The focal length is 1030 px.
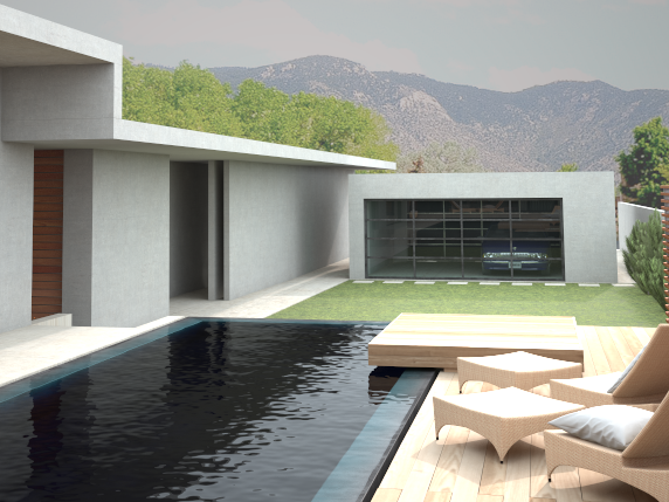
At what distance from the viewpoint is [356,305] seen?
21.4 m

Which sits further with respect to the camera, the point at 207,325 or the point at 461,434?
the point at 207,325

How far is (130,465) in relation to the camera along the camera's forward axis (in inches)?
270

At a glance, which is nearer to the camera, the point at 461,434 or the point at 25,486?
the point at 25,486

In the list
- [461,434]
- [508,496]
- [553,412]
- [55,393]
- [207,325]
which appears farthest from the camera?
[207,325]

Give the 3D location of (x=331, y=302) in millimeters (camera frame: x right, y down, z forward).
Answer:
(-70, 1050, 22100)

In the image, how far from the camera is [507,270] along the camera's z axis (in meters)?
27.2

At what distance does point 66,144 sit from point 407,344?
606cm

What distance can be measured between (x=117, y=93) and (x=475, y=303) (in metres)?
11.4

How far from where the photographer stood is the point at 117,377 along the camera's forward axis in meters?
9.93

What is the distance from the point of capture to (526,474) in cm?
665

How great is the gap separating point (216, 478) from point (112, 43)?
23.2 ft

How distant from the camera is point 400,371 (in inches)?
403

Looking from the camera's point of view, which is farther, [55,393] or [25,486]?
[55,393]

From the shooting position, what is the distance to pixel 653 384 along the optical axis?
7.61 metres

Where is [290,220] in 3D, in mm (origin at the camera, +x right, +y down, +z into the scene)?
(-1172, -814, 27760)

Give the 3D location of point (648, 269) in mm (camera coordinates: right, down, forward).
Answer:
(6426, 342, 21838)

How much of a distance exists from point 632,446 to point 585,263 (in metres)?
21.4

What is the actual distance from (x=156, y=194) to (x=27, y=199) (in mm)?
4663

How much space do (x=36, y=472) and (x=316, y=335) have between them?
6.21 metres

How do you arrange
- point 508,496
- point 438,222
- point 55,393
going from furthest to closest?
point 438,222 > point 55,393 > point 508,496

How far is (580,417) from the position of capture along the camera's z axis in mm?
6337

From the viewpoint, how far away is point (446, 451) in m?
7.21
